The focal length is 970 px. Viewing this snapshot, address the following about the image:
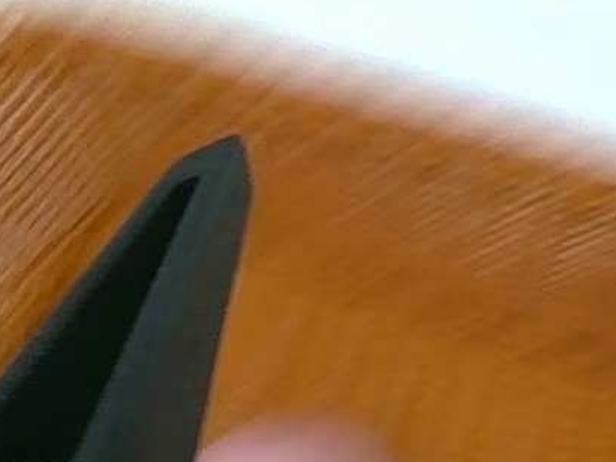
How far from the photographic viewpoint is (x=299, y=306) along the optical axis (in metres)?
0.356

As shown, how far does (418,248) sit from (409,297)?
0.026 metres

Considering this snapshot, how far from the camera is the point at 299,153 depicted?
31.6cm

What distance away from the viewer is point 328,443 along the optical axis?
0.327 m

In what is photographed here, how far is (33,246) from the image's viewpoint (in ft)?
1.129

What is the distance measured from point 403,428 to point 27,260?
138 mm

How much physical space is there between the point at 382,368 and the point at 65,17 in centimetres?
15.6

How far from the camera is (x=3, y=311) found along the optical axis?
336mm

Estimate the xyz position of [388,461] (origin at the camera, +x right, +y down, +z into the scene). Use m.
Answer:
(0.028, 0.077, 0.326)

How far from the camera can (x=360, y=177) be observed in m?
0.312

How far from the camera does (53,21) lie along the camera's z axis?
0.323 metres

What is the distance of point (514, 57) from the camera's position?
39.8cm

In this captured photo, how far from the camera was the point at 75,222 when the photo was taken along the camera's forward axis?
35.3cm

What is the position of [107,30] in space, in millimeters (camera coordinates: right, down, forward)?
(-61, -63, 317)

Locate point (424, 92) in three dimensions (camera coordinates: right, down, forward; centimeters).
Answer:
(4.9, -5.7, 39.7)
